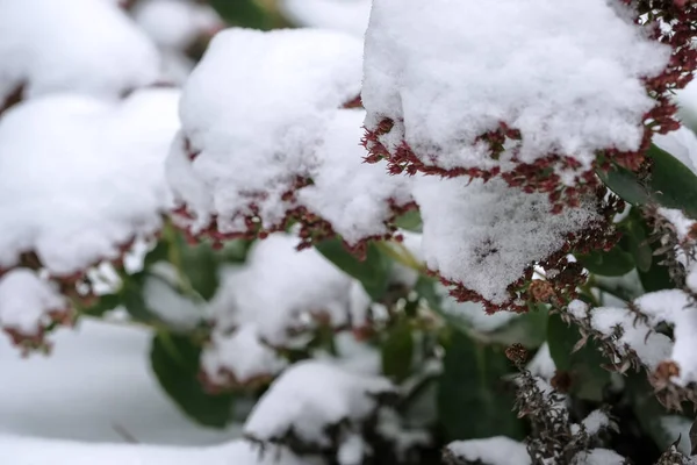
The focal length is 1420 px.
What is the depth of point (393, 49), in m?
0.45
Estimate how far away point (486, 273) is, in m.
0.46
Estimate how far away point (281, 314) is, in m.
0.65
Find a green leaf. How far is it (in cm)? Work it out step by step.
Position in the image: (476, 392)
Edge pixels: (461, 333), (487, 436)
Span in pixels = √((487 − 461)² + (436 − 333)²) = 106 px
True span ≈ 4.5 cm
Depth = focal length × true span / span in pixels = 1420 × 4.5 / 106 = 60.3 cm
